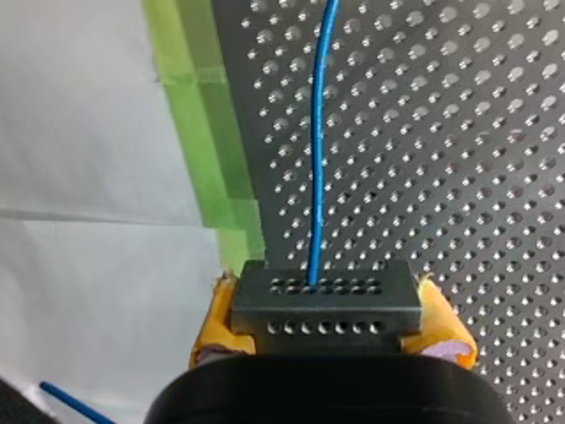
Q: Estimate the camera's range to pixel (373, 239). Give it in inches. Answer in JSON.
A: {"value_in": 16.1}
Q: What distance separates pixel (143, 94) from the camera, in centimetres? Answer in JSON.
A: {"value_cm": 41.0}
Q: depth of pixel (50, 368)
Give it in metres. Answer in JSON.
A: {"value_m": 0.622}
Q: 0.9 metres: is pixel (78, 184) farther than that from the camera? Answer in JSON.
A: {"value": false}
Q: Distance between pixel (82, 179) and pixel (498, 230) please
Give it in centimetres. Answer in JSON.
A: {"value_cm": 34.2}
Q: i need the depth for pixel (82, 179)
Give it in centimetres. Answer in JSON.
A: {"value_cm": 46.8}
